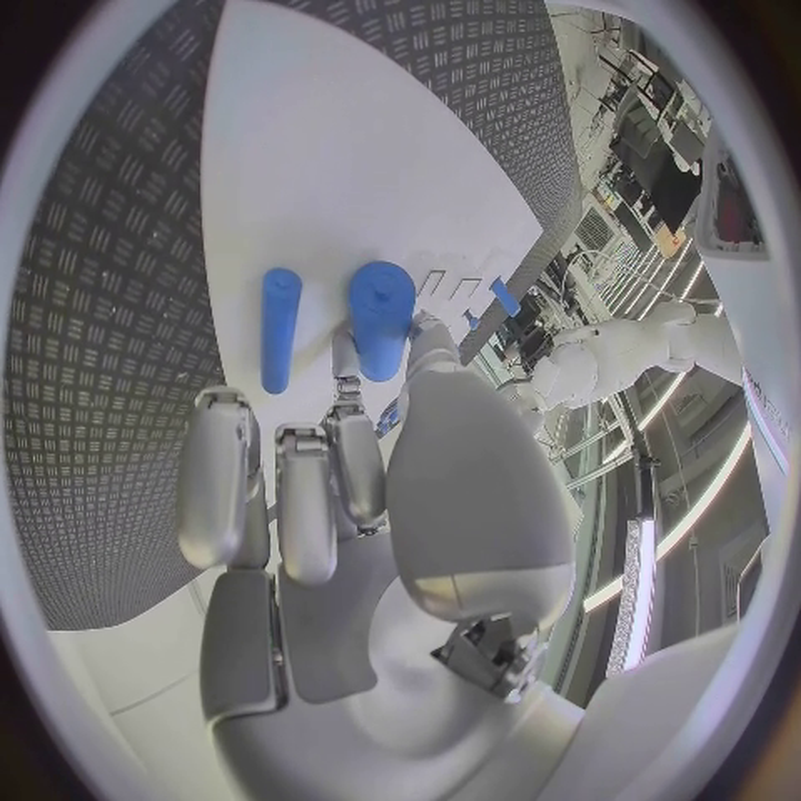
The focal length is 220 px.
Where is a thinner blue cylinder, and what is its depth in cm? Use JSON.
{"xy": [279, 327], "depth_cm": 7.6}
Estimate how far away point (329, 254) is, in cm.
8.7
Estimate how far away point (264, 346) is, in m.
0.081
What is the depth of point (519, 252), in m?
0.254
